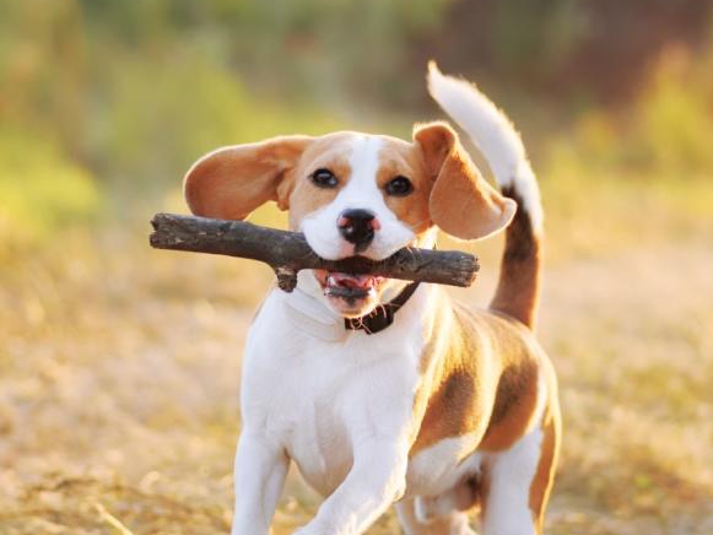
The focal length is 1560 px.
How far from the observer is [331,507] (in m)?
3.14

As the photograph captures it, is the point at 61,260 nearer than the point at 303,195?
No

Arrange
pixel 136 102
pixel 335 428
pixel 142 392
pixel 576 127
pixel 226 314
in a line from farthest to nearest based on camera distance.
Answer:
pixel 576 127 → pixel 136 102 → pixel 226 314 → pixel 142 392 → pixel 335 428

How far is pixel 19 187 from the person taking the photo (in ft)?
30.8

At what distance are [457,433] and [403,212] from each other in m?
0.55

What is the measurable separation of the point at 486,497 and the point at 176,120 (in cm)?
881

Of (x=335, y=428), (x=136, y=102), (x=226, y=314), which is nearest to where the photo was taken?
(x=335, y=428)

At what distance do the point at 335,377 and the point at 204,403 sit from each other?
9.33 feet

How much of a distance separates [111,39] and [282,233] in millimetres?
11748

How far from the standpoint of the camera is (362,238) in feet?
10.4

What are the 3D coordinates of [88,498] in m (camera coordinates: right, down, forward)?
(-0.81, 0.70, 4.69)

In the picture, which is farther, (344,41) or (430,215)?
(344,41)

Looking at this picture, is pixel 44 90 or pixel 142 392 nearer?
pixel 142 392

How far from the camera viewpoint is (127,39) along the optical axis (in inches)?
588

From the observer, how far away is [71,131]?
40.1ft

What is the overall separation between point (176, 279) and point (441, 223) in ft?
15.8

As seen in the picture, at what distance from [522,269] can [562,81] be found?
12.7 m

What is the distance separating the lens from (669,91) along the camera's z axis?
44.2 feet

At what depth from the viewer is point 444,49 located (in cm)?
1729

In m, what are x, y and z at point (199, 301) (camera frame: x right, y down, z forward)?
(-0.79, 0.17, 7.86)

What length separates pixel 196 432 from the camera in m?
5.76

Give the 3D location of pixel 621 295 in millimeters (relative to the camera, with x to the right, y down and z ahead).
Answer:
(1452, 151, 8511)

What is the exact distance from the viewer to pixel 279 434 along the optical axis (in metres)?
3.39
